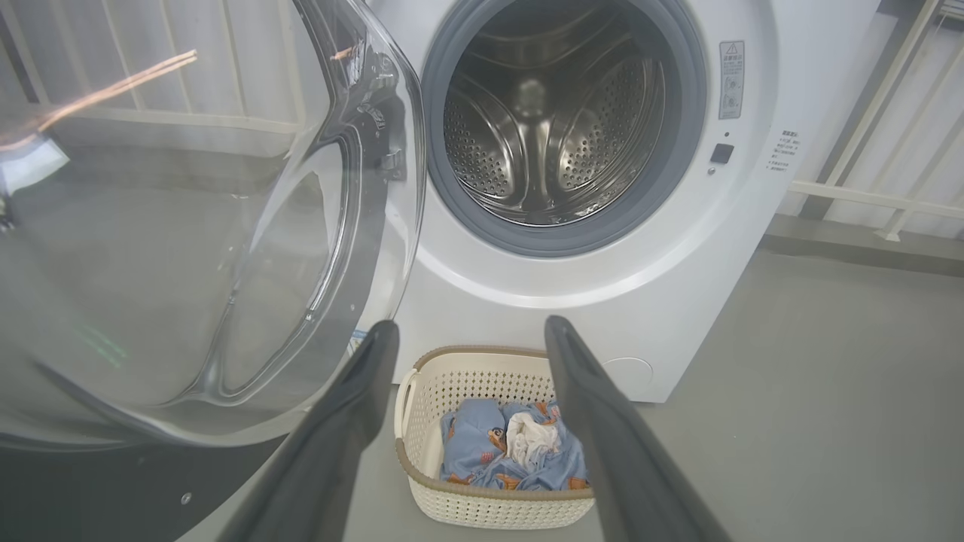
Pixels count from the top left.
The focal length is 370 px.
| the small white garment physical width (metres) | 0.06 |
